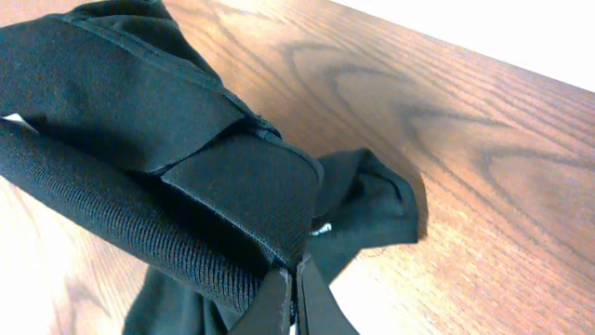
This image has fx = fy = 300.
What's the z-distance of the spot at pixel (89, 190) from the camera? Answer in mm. 107mm
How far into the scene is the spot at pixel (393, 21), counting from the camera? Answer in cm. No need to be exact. 38cm
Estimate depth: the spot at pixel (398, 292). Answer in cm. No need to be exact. 28cm
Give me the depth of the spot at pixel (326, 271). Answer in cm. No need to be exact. 31cm
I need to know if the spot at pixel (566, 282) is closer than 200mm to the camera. no
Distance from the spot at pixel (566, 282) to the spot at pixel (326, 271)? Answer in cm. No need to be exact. 20cm
